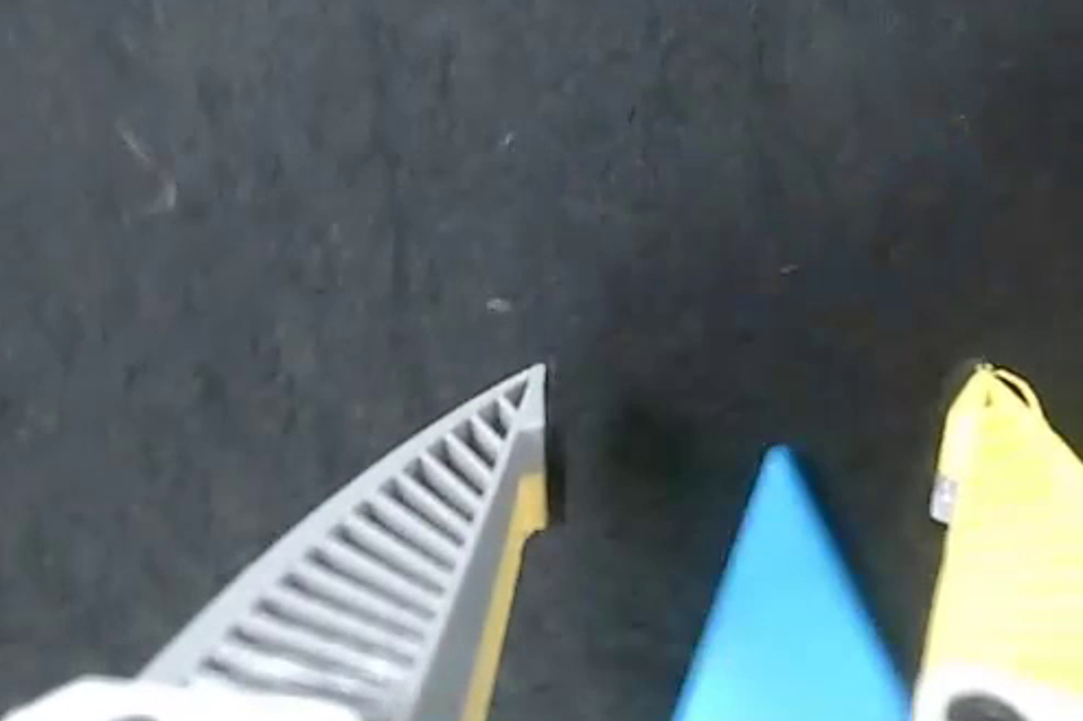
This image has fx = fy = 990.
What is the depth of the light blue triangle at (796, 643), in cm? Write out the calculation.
Real span ≈ 2.4 cm
Edges: (708, 612), (902, 681)
Span in pixels = √((902 − 708)² + (681 − 612)²) = 206 px
Depth = focal length × real span ÷ span in pixels = 990 × 2.4 ÷ 206 = 11.5 cm
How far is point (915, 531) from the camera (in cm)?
12.0
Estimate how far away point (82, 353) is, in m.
0.144
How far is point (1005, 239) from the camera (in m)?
0.118
